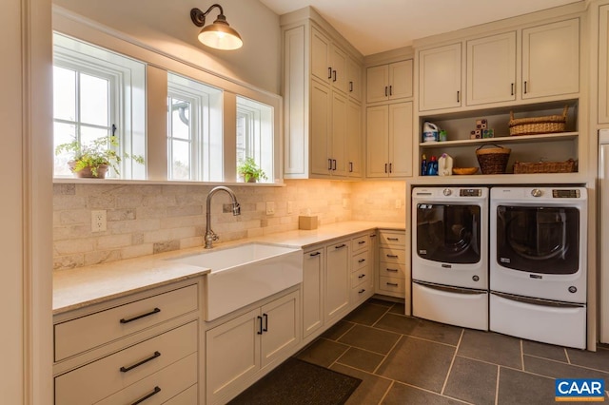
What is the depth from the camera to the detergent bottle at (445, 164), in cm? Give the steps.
Opposite edges: (445, 153), (445, 175)
Actual span across the line of sight ≈ 23.2 cm
Apparent span = 175 - 153 = 22 px
Focal length ≈ 330 px
Distance from the camera = focal length · actual span / apparent span = 330 · 23.2 / 22 = 348.0 cm
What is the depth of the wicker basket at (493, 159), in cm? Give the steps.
Opposite edges: (475, 152), (510, 152)
Actual span across the line of sight ≈ 34.0 cm
Apparent span = 510 - 475 = 35 px
Distance from the camera = focal length · actual span / apparent span = 330 · 34.0 / 35 = 320.6 cm
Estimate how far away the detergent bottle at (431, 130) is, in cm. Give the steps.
Opposite edges: (428, 121), (428, 142)
Actual span across the line of sight ≈ 21.9 cm
Apparent span = 142 - 121 = 21 px
Distance from the camera = focal length · actual span / apparent span = 330 · 21.9 / 21 = 344.1 cm
